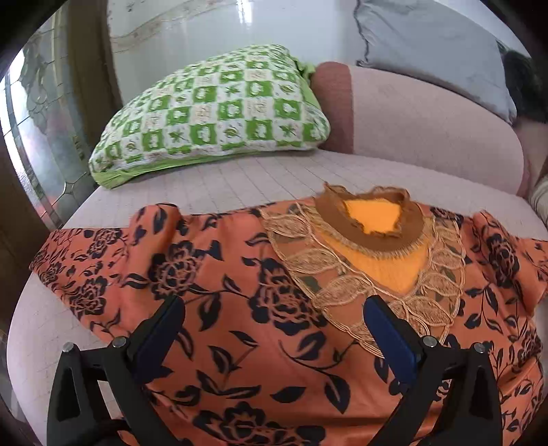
Question: Which one is deeper in the image, the spot at pixel (348,162) or the spot at pixel (134,264)?
Answer: spot at pixel (348,162)

Question: So how far away from us is the pink bolster @ (428,130) in this picture in mm? Roughly is fine. Digits only.
Answer: 341

Question: distance from the pink bolster @ (428,130) to the spot at pixel (341,107) in mm? Roughly is fine. Digits only.
Answer: 215

Question: Along the viewing direction, how far away is the spot at pixel (347,293) in mm? Roughly is fine. Digits only.
Answer: 174

Question: Compute the depth of the spot at pixel (355,190) in camera coordinates. (Unit: mm) Roughly is fine. Digits only.
Answer: 295

Question: Does the spot at pixel (174,74) sit beyond the 200mm mark from the camera? (yes/no)
Answer: yes

Question: depth of the spot at pixel (341,107)
(Unit: mm) Roughly is fine. Digits only.
Answer: 384

